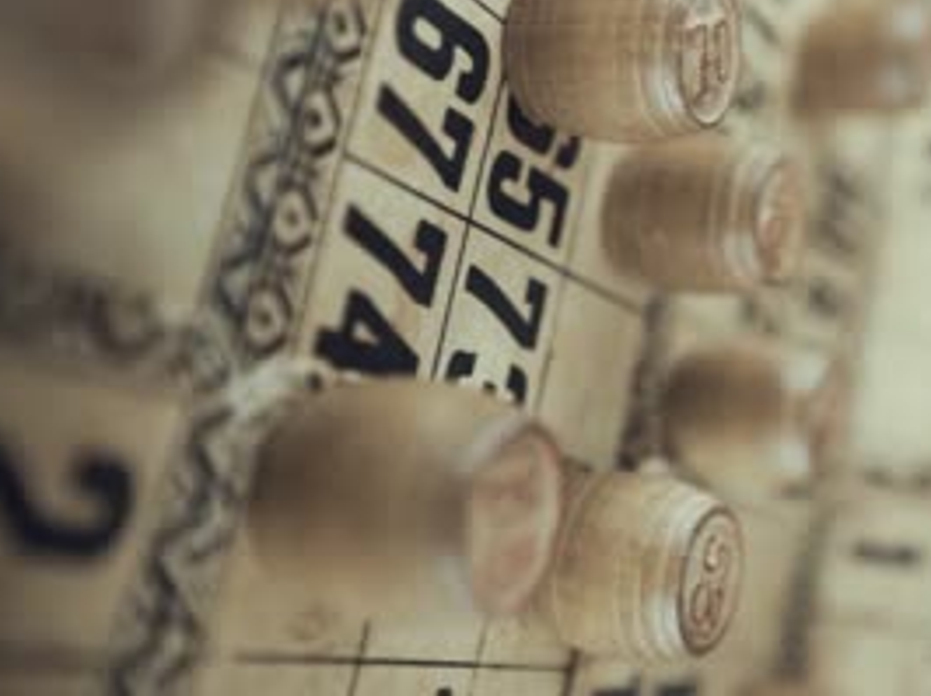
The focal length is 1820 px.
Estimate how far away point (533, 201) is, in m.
0.180
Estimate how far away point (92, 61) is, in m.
0.120
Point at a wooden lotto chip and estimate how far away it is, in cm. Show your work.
Location: (407, 498)
Endpoints: (253, 491), (558, 508)
Apparent size = sqrt((558 - 253)**2 + (508 - 491)**2) = 305 px
Real size ~ 2.4 cm
Depth = focal length * real size / apparent size = 1820 * 2.4 / 305 = 14.3 cm
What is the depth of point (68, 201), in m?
0.132
